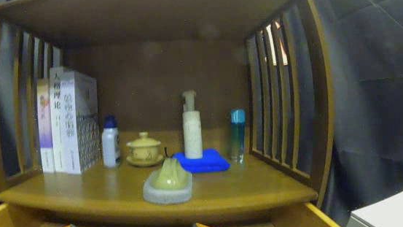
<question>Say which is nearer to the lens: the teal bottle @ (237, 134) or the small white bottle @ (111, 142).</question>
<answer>small white bottle</answer>
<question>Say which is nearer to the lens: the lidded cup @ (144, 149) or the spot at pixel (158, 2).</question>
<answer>spot at pixel (158, 2)</answer>
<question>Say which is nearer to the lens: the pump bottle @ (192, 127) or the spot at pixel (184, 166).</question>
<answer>spot at pixel (184, 166)</answer>
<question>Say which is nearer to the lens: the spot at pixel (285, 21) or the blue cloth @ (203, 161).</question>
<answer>spot at pixel (285, 21)</answer>
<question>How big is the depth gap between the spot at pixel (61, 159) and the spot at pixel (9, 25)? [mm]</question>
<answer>125</answer>
